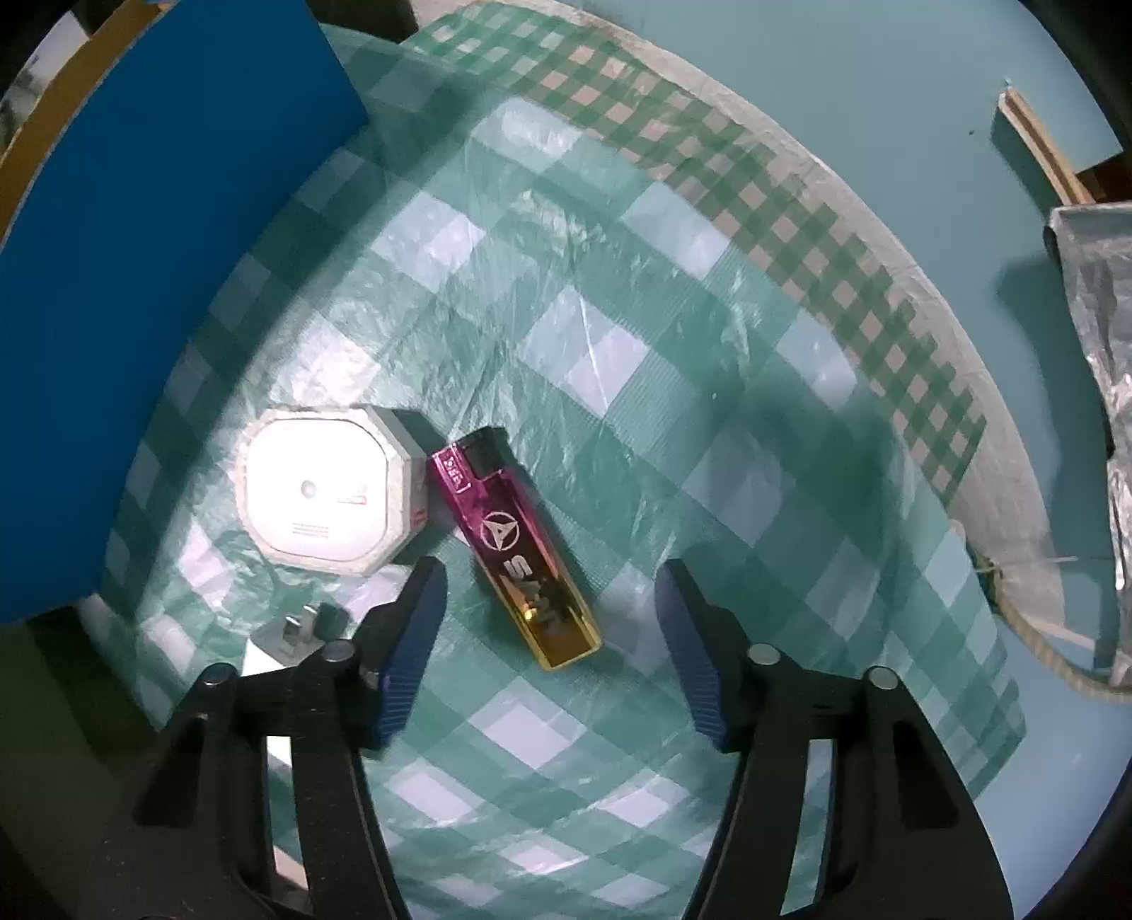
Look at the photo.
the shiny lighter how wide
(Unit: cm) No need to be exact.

2 centimeters

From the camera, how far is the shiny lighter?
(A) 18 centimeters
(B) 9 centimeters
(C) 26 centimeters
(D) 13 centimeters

(D)

